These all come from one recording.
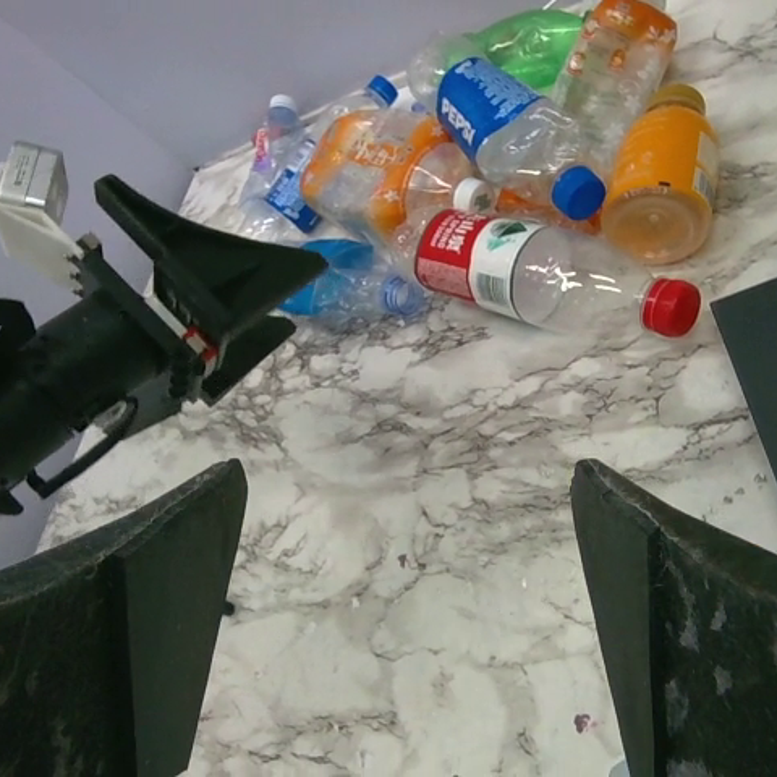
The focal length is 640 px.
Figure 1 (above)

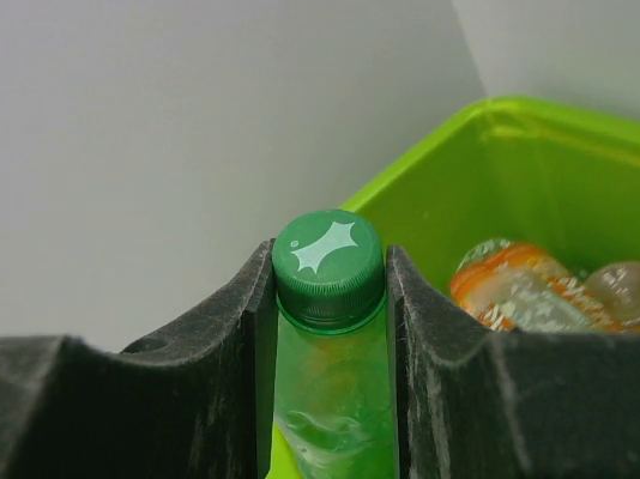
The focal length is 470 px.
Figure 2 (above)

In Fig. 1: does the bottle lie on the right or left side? right
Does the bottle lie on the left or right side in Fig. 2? right
